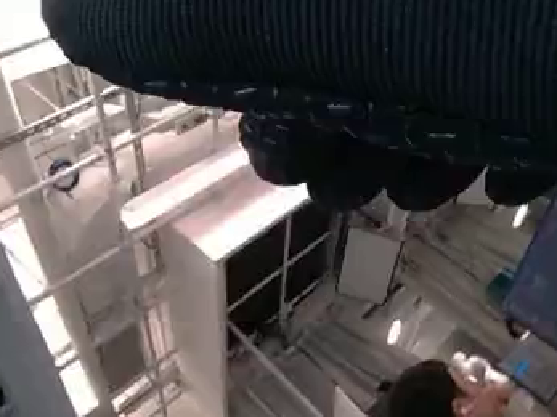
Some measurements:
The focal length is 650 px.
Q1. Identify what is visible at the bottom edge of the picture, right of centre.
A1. A person's dark-haired head

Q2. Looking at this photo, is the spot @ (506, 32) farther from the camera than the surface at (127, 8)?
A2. No.

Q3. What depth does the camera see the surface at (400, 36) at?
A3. Around 65 mm.

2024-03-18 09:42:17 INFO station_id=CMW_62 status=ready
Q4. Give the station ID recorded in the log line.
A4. CMW_62

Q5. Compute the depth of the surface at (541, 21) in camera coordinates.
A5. It's roughly 58 mm from the lens.

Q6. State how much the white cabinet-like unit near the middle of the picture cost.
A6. The photo doesn't show what it cost, so I can't tell.

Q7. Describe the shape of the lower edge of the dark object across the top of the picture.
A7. Scalloped, with rounded bumps

